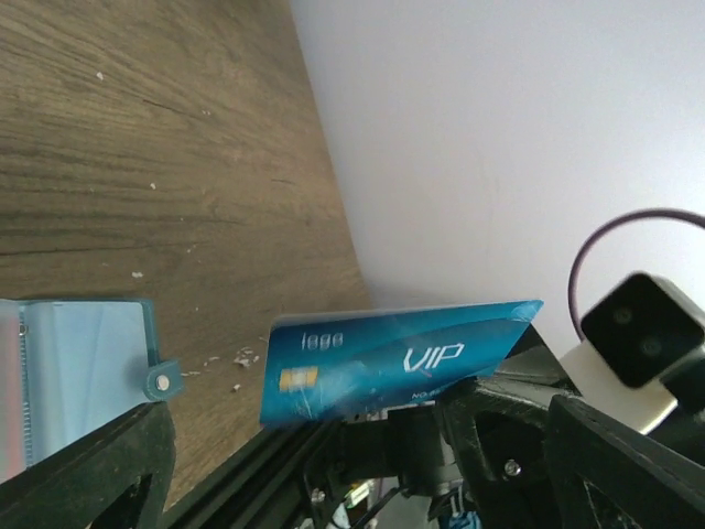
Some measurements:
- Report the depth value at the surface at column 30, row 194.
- Approximately 24.7 cm
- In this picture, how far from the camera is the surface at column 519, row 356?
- Approximately 19.1 cm
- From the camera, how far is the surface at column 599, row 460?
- Approximately 7.2 cm
